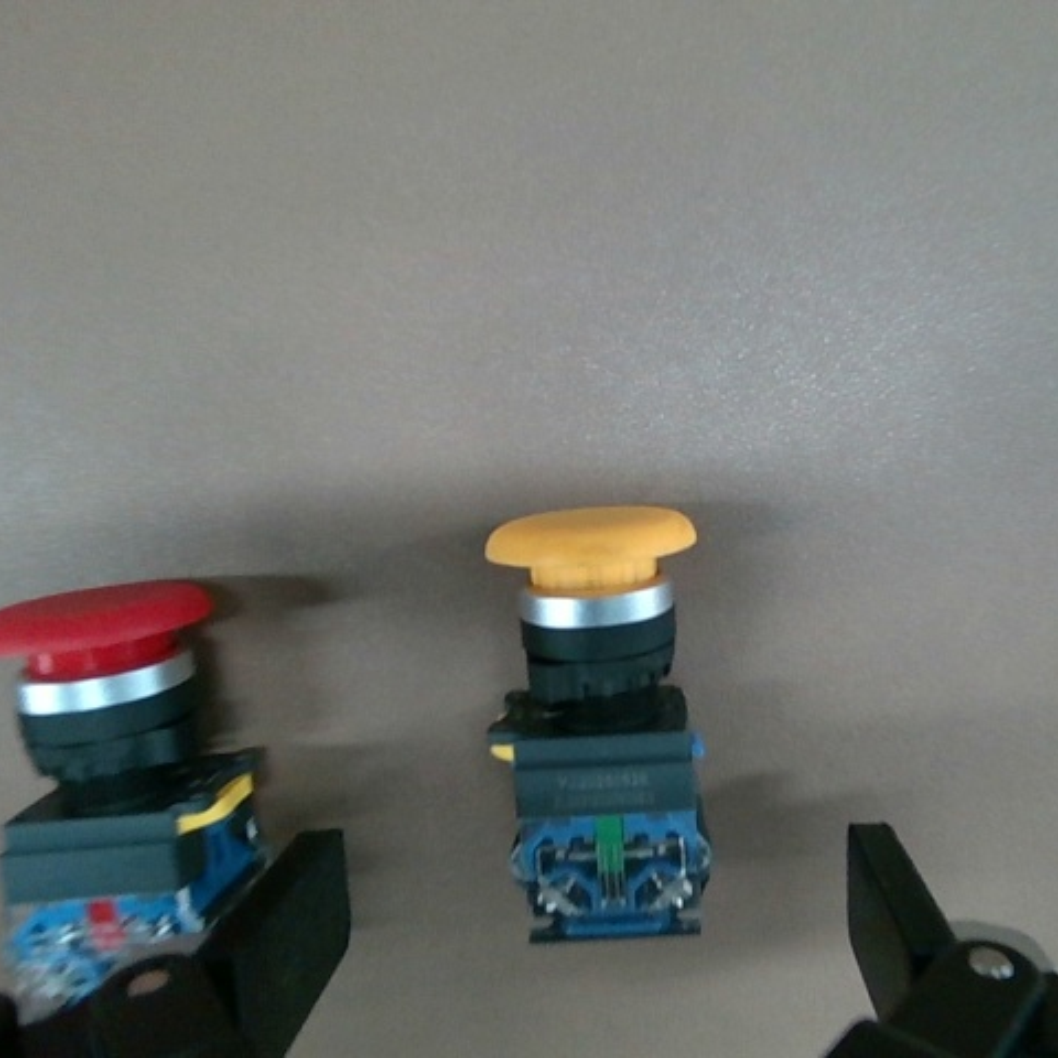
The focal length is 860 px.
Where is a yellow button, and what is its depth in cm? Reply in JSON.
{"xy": [587, 549], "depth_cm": 15.4}
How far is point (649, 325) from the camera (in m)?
0.17
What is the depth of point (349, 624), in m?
0.18
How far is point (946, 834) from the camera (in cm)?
18.5
